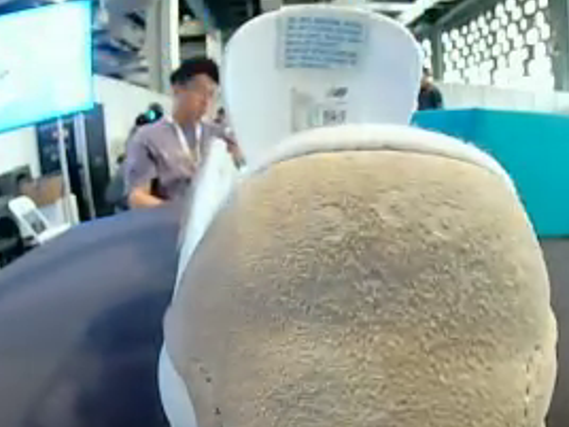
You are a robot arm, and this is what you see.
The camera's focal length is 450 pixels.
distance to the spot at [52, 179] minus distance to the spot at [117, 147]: -1.4 metres.
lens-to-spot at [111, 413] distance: 0.2 metres.
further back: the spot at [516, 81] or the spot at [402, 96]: The spot at [516, 81].
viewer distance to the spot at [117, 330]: 0.3 metres.
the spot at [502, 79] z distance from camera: 6.2 metres.
